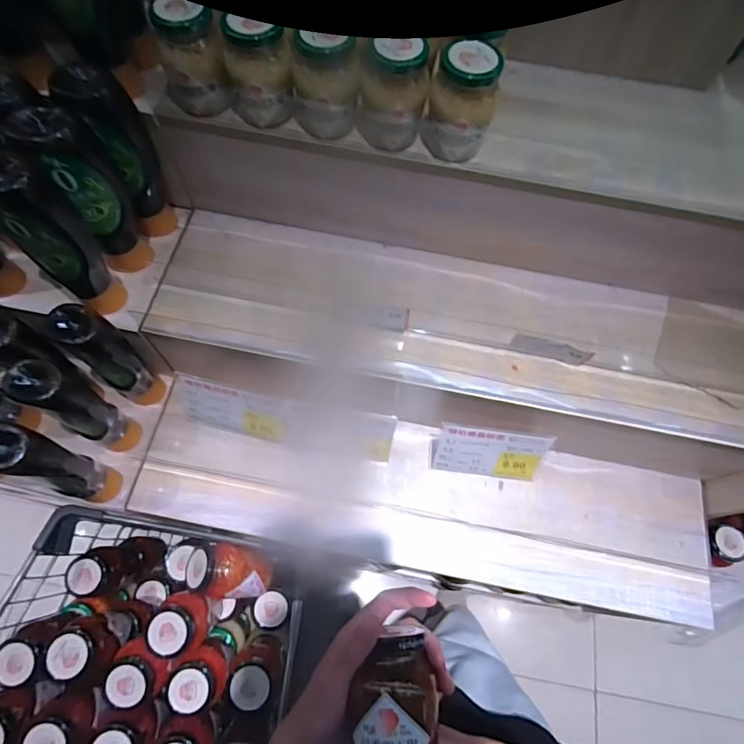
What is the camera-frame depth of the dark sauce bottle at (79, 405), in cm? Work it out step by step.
Opposite edges: (1, 372), (138, 443)
Real span across the view ≈ 19.4 cm
Apparent span = √((138 − 1)² + (443 − 372)²) = 154 px
Focal length ≈ 470 px
Depth = focal length × real span ÷ apparent span = 470 × 19.4 ÷ 154 = 59.2 cm
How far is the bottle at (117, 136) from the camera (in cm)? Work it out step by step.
Opposite edges: (63, 64), (177, 226)
Real span across the view ≈ 23.3 cm
Apparent span = √((177 − 63)² + (226 − 64)²) = 198 px
Depth = focal length × real span ÷ apparent span = 470 × 23.3 ÷ 198 = 55.3 cm
